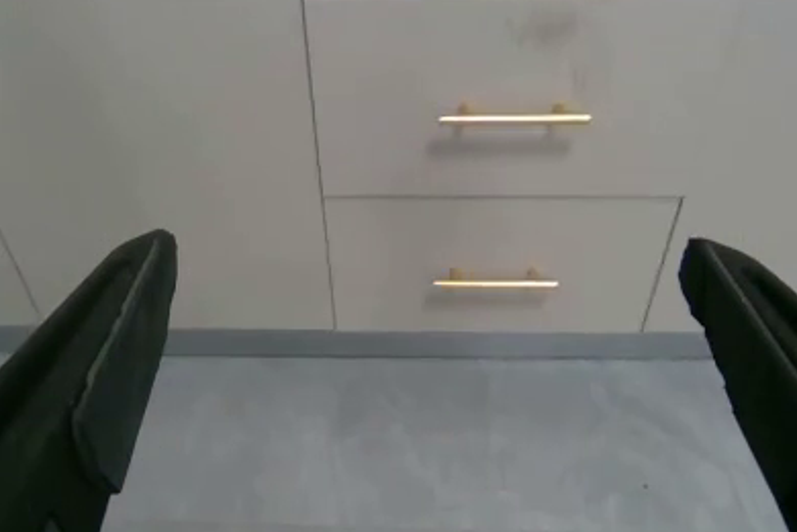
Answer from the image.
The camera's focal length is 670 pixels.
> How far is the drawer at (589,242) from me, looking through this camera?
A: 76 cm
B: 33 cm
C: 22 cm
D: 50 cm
A: 76 cm
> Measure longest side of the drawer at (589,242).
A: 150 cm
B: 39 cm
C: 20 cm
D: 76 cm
B: 39 cm
